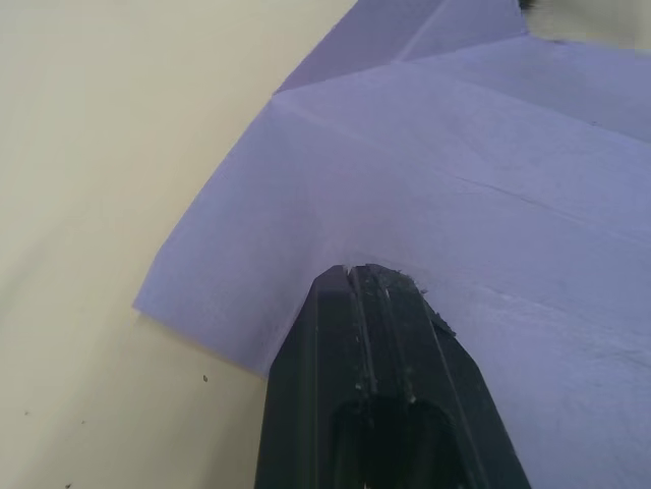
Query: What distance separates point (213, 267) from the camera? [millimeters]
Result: 90 millimeters
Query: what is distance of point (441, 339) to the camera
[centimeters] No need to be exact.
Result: 7 centimeters
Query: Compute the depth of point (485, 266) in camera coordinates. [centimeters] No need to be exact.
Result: 10 centimeters
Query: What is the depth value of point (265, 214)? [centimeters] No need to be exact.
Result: 10 centimeters
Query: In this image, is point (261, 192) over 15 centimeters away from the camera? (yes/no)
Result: no
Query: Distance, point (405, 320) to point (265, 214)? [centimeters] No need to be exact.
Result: 5 centimeters
